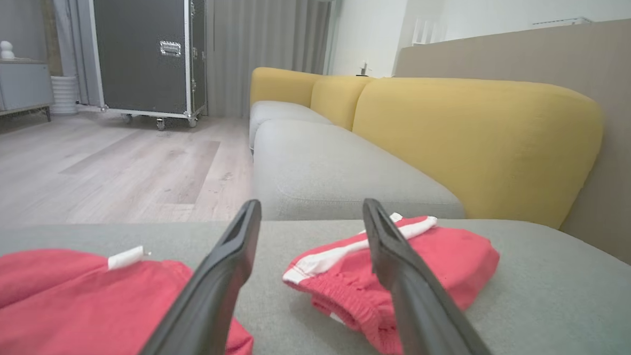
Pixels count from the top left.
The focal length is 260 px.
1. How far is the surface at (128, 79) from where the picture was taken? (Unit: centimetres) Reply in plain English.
Looks like 211 cm.
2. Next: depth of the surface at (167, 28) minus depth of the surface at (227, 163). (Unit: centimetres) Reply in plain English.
By about 31 cm.
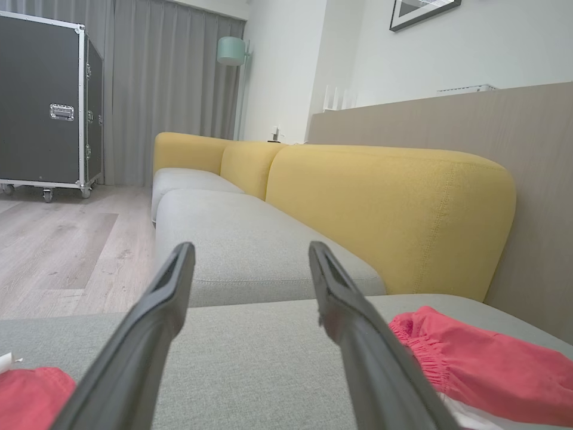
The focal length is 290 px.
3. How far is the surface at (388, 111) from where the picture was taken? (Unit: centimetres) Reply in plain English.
Looks like 137 cm.
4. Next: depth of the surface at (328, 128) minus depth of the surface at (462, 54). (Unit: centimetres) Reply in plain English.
By about 45 cm.
